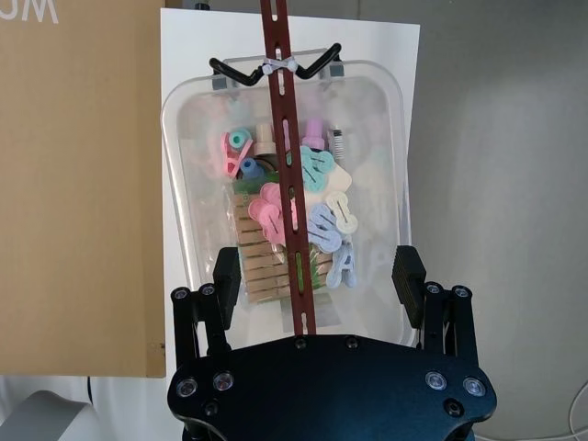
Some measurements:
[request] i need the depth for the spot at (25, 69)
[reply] 17.3 inches
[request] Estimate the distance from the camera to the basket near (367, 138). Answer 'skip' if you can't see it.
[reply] 17.1 inches
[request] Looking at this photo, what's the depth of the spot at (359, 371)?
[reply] 4.4 inches
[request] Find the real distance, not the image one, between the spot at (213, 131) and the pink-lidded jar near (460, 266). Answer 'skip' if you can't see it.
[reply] skip
